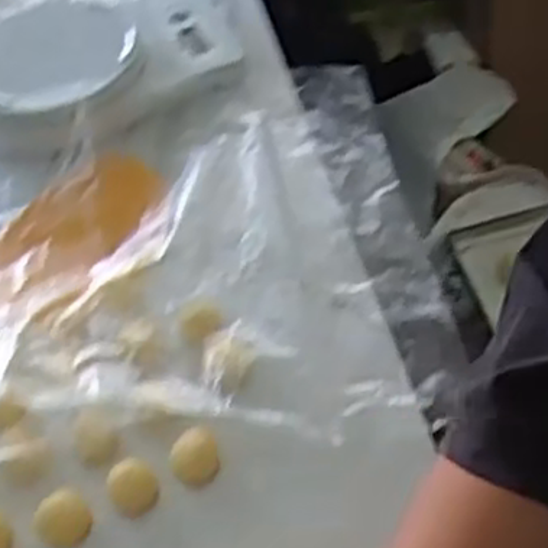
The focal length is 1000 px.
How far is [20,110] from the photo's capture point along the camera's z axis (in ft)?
2.163

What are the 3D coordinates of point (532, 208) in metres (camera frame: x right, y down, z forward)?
(0.272, -0.068, 1.037)

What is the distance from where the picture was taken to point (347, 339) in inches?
21.34

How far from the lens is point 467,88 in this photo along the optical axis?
106.5cm

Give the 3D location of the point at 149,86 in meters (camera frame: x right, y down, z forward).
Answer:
(-0.084, -0.127, 0.671)

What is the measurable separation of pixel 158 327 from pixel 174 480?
0.084 meters

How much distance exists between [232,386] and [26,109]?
26.3 centimetres

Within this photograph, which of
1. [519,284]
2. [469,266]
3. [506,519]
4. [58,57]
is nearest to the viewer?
[506,519]

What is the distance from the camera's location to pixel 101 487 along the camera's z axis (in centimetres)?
50.0

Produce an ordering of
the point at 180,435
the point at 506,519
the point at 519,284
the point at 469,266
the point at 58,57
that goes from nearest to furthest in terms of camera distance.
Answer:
the point at 506,519 < the point at 519,284 < the point at 180,435 < the point at 58,57 < the point at 469,266

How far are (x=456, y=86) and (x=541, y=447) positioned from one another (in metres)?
0.753

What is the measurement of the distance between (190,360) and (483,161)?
28.57 inches

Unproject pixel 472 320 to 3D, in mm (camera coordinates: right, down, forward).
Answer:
(201, 47, 1014)

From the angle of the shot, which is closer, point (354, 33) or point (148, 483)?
point (148, 483)

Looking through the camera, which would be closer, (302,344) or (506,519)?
(506,519)

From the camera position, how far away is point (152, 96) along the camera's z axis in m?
0.672

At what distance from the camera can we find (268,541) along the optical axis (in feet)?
1.579

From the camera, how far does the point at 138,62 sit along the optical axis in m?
0.665

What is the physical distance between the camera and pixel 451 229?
1.035 metres

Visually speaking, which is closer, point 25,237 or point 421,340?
point 421,340

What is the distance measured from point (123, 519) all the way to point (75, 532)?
23mm

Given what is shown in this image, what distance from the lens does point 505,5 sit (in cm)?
141.1

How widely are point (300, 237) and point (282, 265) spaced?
2.6cm
